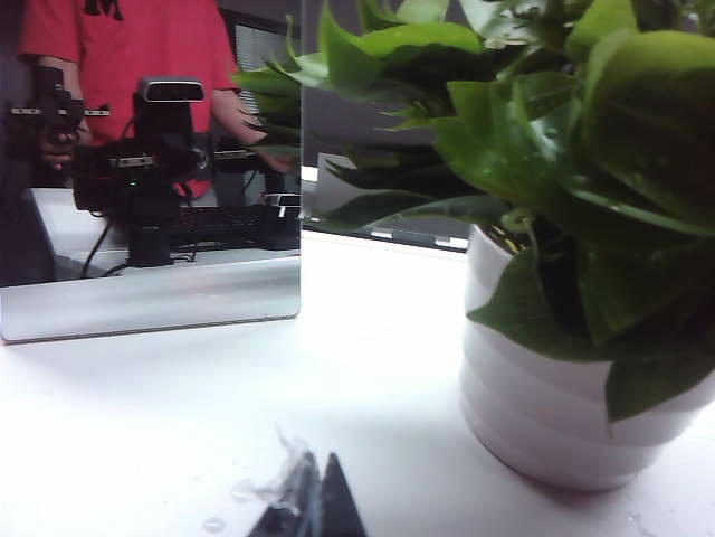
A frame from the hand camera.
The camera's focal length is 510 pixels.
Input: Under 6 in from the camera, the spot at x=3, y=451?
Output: No
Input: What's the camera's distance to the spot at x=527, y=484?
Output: 27.8 cm
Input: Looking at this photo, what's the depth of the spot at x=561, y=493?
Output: 27.5 cm
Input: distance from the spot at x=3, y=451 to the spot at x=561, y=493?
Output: 29.2 cm
